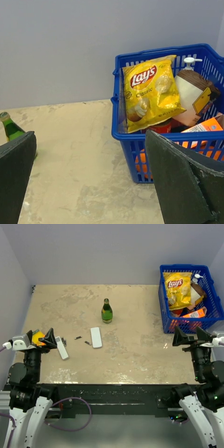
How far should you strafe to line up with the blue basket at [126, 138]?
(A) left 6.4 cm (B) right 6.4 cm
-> (B) right 6.4 cm
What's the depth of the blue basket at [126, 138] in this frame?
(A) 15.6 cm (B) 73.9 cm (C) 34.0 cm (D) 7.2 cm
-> (C) 34.0 cm
